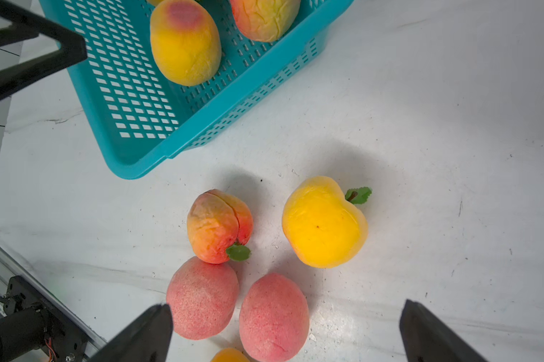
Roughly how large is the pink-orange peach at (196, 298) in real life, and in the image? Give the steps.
Real size ≈ 7.0 cm
Edges: (166, 292), (234, 307)
Size in pixels = √((234 - 166)² + (307 - 292)²) = 70 px
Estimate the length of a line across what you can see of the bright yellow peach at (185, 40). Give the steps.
Real size ≈ 7.0 cm
Edges: (151, 47), (218, 34)
Size in pixels = √((218 - 151)² + (47 - 34)²) = 68 px
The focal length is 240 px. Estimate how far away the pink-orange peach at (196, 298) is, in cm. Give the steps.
Distance = focal length · real size / size in pixels = 240 · 7.0 / 70 = 24.0 cm
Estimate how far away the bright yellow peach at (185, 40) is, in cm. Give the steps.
Distance = focal length · real size / size in pixels = 240 · 7.0 / 68 = 24.7 cm
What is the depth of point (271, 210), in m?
0.288
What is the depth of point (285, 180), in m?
0.282
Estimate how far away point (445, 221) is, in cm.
23.2
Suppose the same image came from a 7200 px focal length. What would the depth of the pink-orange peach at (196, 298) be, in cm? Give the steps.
Distance = focal length · real size / size in pixels = 7200 · 7.0 / 70 = 720.0 cm
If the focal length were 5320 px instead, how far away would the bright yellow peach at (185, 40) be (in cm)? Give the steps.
Distance = focal length · real size / size in pixels = 5320 · 7.0 / 68 = 547.6 cm
